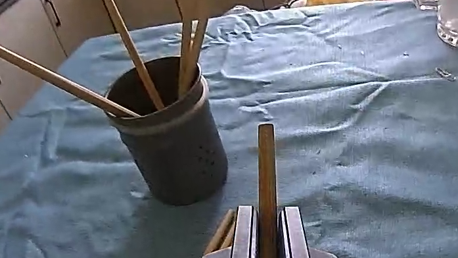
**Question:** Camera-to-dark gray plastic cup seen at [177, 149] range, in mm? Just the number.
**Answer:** 294

